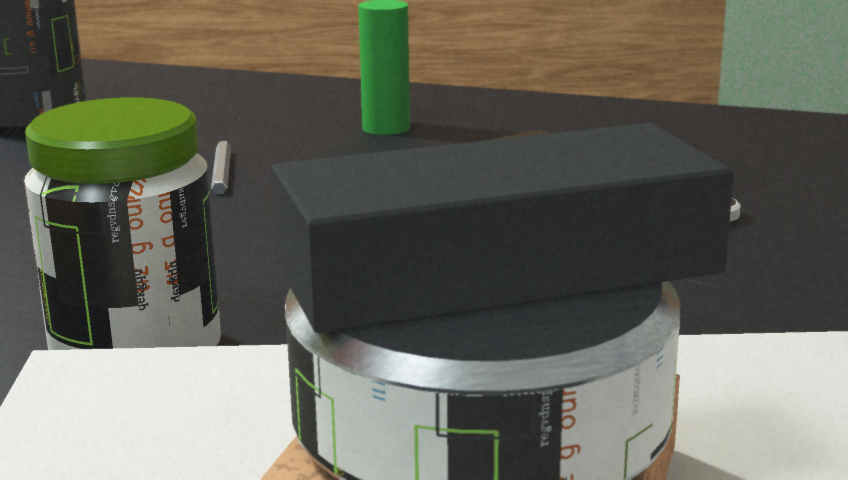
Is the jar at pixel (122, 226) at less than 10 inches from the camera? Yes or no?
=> no
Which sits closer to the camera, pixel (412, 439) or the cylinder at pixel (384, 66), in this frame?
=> pixel (412, 439)
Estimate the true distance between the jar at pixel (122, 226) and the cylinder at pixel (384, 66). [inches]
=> around 12.8 inches
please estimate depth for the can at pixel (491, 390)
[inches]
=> around 9.1 inches
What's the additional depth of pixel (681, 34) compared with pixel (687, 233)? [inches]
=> around 114.0 inches
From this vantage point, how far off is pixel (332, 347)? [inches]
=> around 9.6 inches
